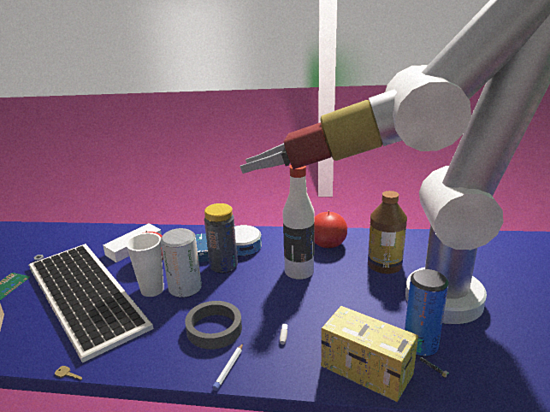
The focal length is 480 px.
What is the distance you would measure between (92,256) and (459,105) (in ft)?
2.575

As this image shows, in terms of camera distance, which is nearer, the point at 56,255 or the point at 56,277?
the point at 56,277

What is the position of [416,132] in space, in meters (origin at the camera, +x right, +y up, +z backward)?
(0.196, 0.102, -0.691)

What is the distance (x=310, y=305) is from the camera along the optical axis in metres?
0.893

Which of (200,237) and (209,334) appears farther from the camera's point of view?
(200,237)

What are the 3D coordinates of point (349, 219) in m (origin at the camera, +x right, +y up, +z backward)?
(0.391, -0.071, -2.595)

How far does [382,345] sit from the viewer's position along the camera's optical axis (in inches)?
27.20

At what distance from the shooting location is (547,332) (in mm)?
821

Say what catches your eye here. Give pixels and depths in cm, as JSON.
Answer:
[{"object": "can", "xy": [247, 240], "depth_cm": 103.7}, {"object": "card", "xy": [7, 285], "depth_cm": 97.0}]

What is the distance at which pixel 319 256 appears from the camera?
1039 millimetres

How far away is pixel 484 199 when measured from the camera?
742 millimetres

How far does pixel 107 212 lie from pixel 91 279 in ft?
6.268

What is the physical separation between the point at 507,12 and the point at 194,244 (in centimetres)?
60.2

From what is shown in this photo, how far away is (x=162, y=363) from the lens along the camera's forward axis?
2.521ft

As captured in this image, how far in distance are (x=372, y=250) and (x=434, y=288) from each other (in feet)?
0.857

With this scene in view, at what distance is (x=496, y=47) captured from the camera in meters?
0.655

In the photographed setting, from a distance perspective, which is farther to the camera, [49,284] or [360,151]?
[49,284]

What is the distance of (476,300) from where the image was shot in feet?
2.764
